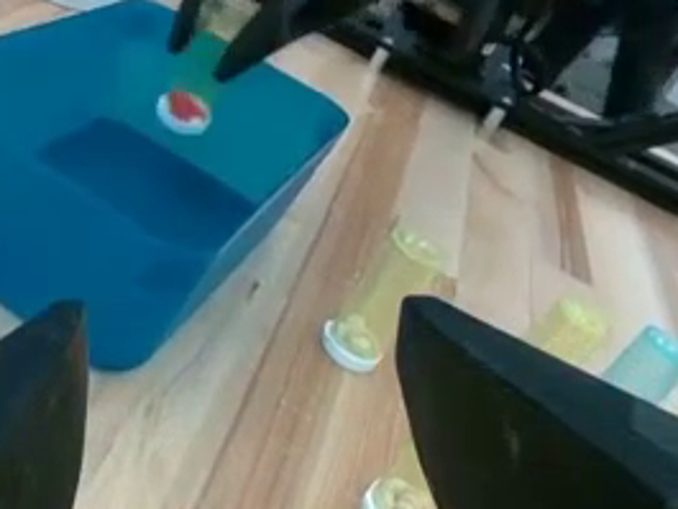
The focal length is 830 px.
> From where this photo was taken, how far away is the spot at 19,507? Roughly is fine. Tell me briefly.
That's 7cm.
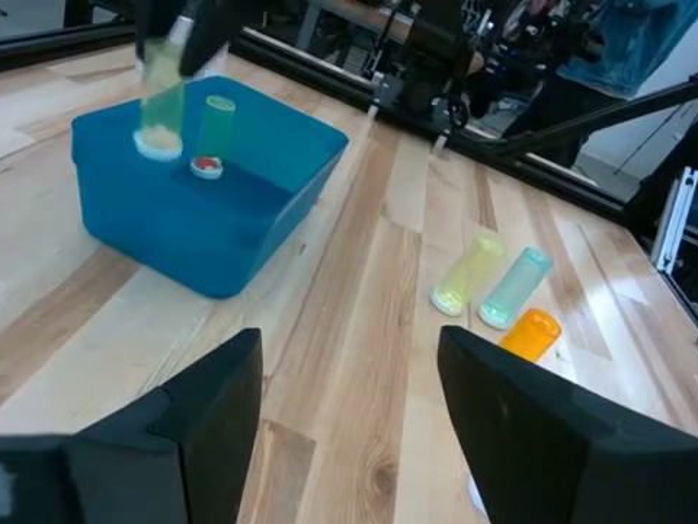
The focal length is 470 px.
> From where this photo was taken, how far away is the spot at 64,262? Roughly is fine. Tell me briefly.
That's 25cm.
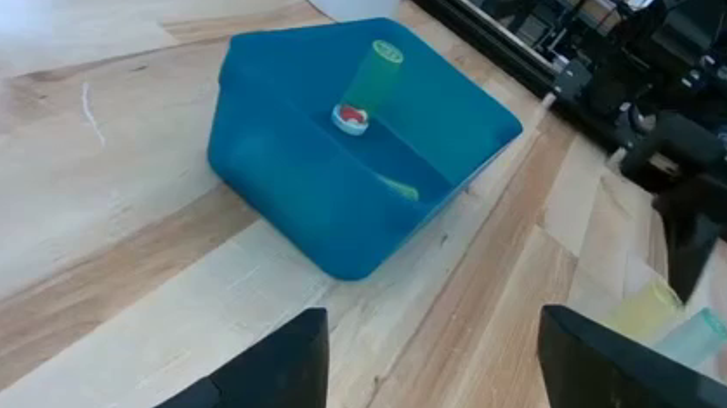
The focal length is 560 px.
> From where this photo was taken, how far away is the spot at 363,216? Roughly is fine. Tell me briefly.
That's 26cm.
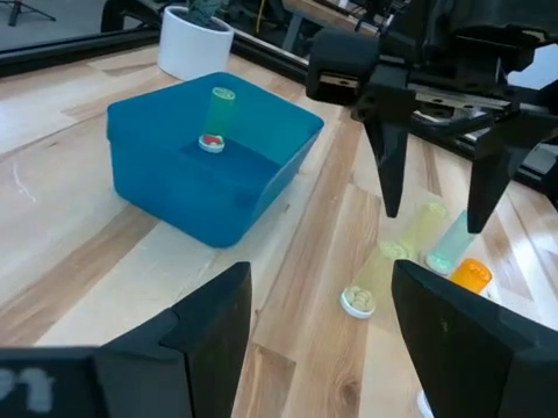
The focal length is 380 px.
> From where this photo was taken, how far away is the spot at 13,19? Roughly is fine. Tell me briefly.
That's 271cm.
